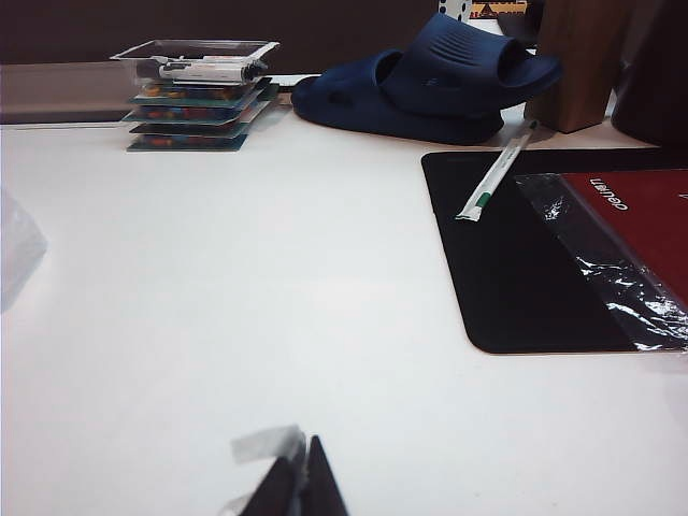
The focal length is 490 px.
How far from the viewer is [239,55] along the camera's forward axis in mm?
607

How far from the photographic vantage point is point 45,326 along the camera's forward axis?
0.319 meters

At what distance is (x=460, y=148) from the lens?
0.535m

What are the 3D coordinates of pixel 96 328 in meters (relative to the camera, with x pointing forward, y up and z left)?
(0.315, -0.046, 0.163)

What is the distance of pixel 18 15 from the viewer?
67.9 cm

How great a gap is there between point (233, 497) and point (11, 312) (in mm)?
221

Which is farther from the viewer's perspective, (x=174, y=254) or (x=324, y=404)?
(x=174, y=254)

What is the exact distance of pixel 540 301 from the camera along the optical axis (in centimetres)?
31.7

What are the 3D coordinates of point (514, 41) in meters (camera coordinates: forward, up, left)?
(0.525, 0.230, -0.175)

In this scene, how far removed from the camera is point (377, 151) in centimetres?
53.5

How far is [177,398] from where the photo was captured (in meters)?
0.267

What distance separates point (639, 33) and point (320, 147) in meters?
0.371

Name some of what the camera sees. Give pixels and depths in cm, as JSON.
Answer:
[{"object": "bare white table", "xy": [214, 301], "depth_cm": 33.3}]

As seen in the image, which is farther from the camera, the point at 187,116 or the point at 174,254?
the point at 187,116

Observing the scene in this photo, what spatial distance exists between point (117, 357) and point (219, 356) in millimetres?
62

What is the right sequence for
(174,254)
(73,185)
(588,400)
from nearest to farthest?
(588,400)
(174,254)
(73,185)

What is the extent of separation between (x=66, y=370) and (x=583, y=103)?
55.8 centimetres

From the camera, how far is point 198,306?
329mm
